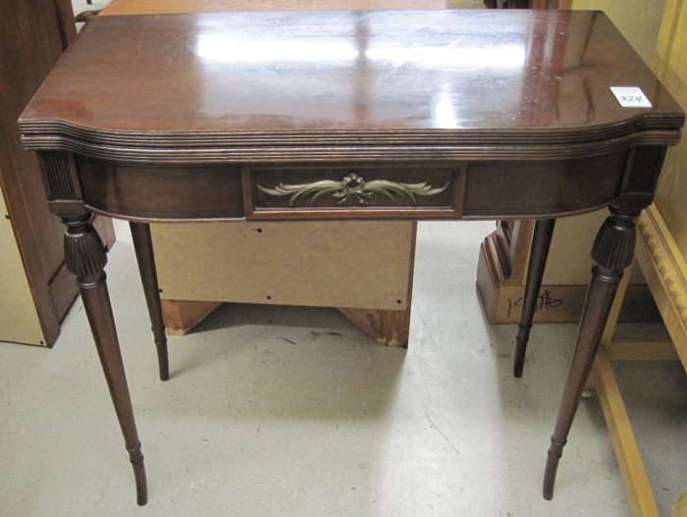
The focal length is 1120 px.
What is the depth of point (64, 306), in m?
2.320
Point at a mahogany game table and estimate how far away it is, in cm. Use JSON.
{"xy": [348, 142], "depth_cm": 145.6}
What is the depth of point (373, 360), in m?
2.195
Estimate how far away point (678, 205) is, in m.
1.731
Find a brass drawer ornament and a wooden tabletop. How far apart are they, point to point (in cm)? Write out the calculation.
Brass drawer ornament: at (352, 190), depth ≈ 150.8 cm
Wooden tabletop: at (345, 74), depth ≈ 160.4 cm
Gap in the image plane ≈ 17.3 cm
Depth gap = 160.4 − 150.8 = 9.6 cm
Total distance = √(gap in the image plane² + depth gap²) = √(17.3² + 9.6²) = 19.8 cm
